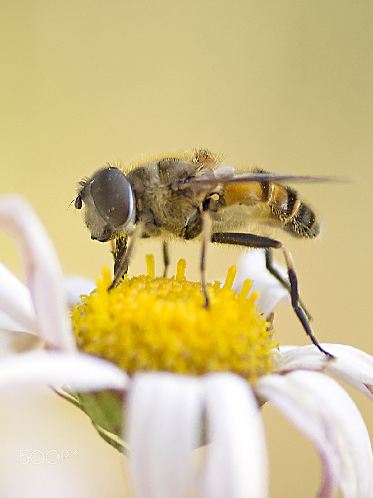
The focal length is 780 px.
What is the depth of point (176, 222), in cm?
3.7
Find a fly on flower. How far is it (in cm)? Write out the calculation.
Location: (195, 206)
Opposite edges: (78, 190), (319, 230)
Span in pixels = sqrt((319 - 78)^2 + (230 - 190)^2) = 244 px
Physical span ≈ 1.1 cm
Distance from the camera = focal length * physical span / span in pixels = 780 * 1.1 / 244 = 3.5 cm
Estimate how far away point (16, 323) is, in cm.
3.4
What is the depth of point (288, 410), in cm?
2.7
